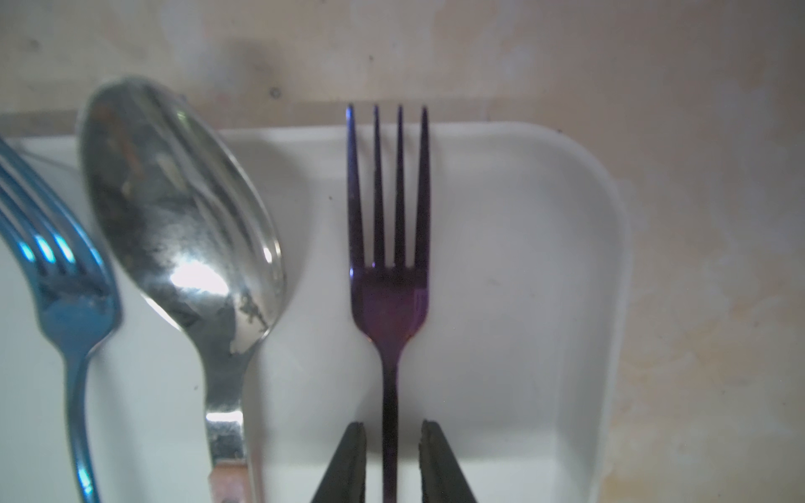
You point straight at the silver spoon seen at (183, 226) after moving 6.0 cm to the left and 6.2 cm up.
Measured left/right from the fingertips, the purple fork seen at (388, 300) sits 0.8 cm to the left.
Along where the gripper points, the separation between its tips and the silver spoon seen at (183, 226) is 0.5 cm.
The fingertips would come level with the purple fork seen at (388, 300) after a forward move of 0.6 cm.
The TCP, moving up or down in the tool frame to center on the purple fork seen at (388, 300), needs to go 4.1 cm up.
